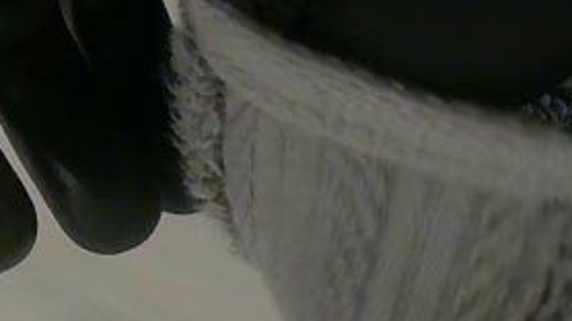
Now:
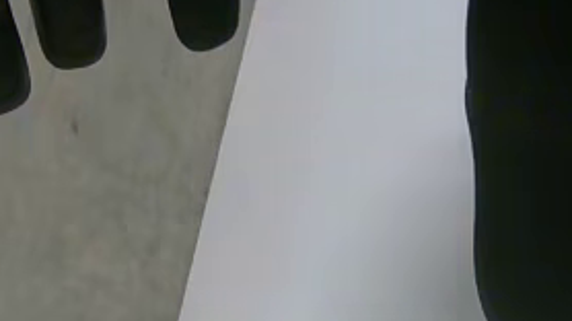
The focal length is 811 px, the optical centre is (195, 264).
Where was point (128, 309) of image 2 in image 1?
out of view
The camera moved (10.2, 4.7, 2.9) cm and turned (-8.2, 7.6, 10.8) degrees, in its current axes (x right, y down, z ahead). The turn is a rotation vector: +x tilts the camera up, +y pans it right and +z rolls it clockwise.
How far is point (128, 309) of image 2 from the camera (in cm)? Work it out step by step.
In image 1: out of view, so can't triangulate
Depth ≈ 55.4 cm
